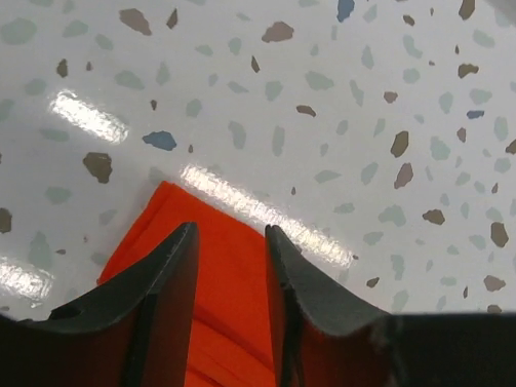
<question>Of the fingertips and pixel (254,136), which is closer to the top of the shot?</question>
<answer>Pixel (254,136)</answer>
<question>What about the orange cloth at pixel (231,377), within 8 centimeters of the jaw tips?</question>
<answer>No</answer>
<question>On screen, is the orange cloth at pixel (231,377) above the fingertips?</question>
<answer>No</answer>
